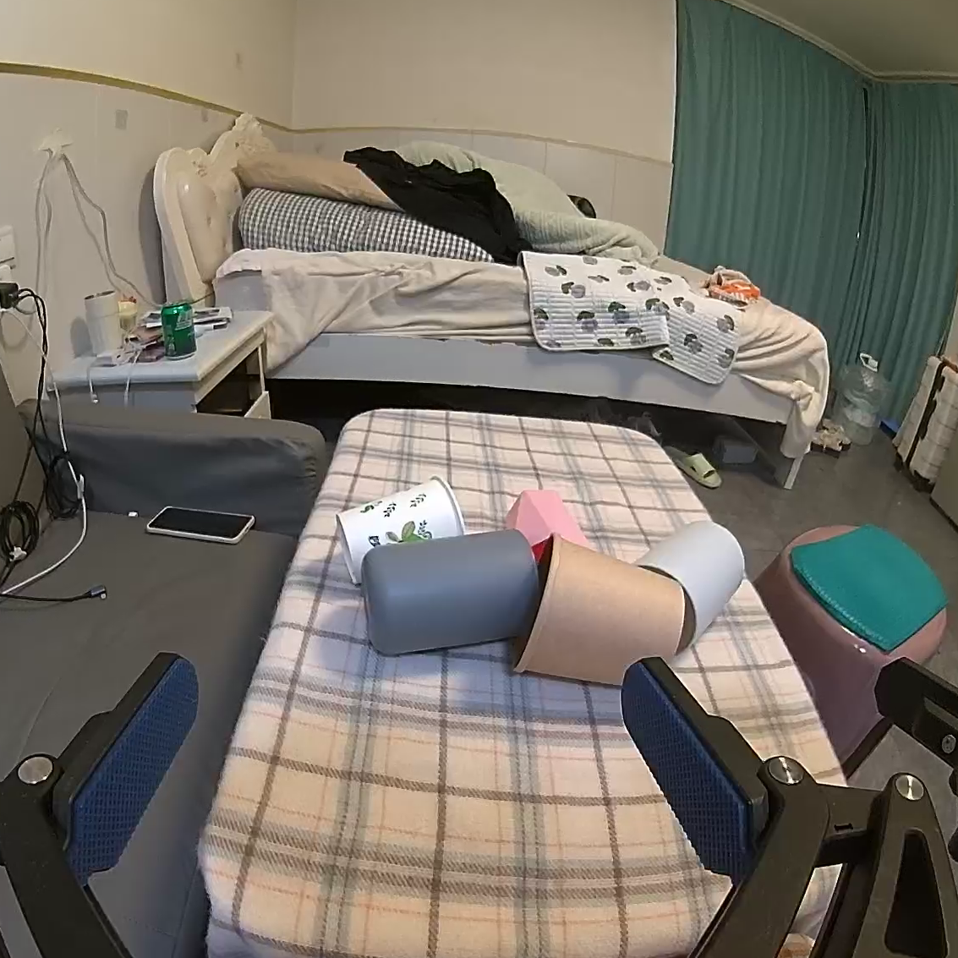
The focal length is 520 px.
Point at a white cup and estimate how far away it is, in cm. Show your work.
Location: (424, 511)
Edges: (344, 550), (458, 506)
Span in the image = √((458 - 344)² + (550 - 506)²) = 122 px
Real span ≈ 8.5 cm
Depth = focal length · real span / span in the image = 520 · 8.5 / 122 = 36.2 cm
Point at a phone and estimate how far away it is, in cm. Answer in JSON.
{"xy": [213, 526], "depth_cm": 74.9}
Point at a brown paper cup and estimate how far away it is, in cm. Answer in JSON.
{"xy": [607, 614], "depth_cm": 26.9}
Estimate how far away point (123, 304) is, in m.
1.039
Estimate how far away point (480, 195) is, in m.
1.434
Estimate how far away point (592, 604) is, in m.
0.270
